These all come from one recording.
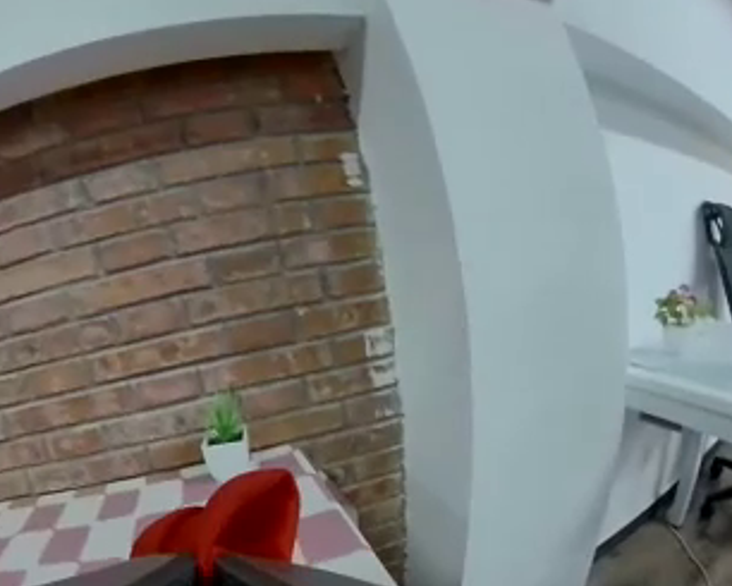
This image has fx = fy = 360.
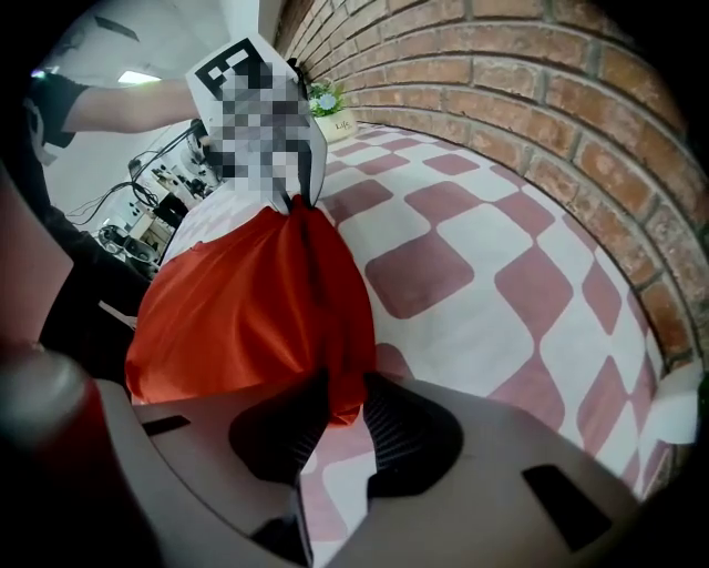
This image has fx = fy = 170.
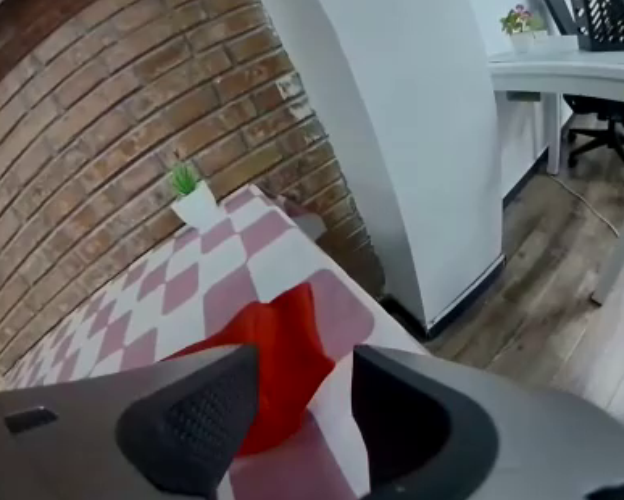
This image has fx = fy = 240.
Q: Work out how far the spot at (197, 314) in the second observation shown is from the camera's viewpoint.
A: approx. 15.5 cm
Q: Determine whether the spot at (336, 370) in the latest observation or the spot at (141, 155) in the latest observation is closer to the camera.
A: the spot at (336, 370) in the latest observation
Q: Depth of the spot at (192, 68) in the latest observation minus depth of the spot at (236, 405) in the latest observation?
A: approx. 29.7 cm
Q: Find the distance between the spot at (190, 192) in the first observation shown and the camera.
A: approx. 54.5 cm
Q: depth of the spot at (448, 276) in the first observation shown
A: approx. 55.2 cm
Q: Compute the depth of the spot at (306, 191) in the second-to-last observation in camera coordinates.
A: approx. 18.0 cm
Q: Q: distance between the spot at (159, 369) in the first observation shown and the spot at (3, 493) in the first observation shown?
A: approx. 39.8 cm
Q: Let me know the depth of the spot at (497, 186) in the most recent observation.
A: approx. 62.8 cm
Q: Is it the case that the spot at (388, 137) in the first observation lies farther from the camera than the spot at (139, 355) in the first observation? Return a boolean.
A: true
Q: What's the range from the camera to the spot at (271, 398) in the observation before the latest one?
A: approx. 6.2 cm
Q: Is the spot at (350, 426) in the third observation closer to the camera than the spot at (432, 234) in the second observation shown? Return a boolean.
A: true
